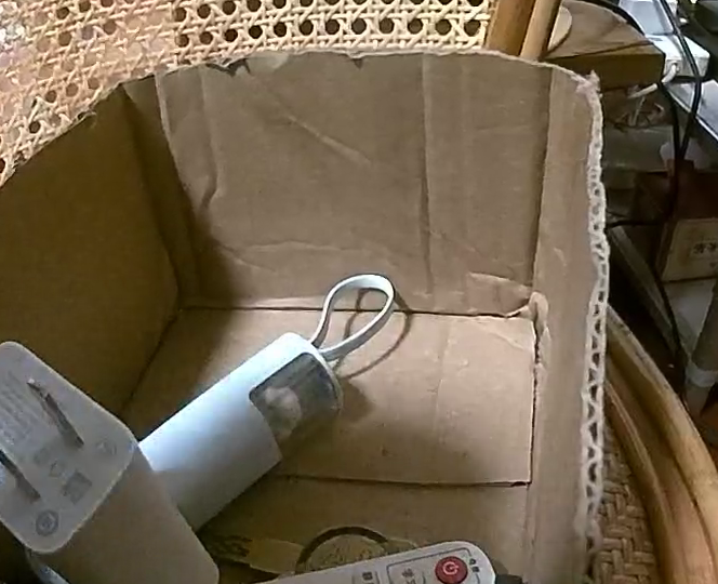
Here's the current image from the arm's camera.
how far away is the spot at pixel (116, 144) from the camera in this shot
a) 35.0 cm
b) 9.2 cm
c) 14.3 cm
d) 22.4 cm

d

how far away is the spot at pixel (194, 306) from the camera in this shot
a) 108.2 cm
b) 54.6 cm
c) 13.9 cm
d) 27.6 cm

d

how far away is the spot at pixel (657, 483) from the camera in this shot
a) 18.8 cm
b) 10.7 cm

a

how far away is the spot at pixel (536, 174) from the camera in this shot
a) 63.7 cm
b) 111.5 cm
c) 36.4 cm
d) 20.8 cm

d

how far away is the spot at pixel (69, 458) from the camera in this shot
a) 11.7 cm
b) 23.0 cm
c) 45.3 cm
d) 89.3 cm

a

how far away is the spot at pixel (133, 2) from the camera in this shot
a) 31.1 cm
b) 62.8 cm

a

